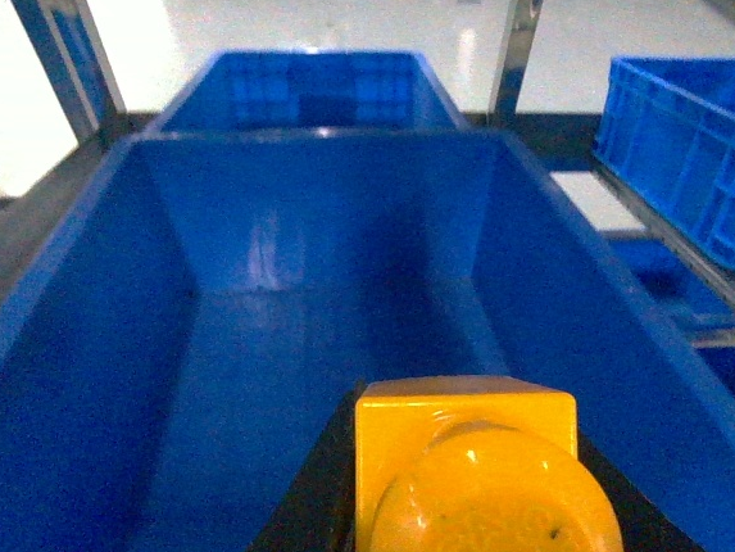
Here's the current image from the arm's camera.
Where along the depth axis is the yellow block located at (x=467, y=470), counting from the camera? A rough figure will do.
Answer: 6 cm.
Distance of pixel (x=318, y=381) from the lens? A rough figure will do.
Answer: 47 cm.
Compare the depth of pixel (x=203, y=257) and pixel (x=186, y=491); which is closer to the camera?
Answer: Pixel (x=186, y=491).
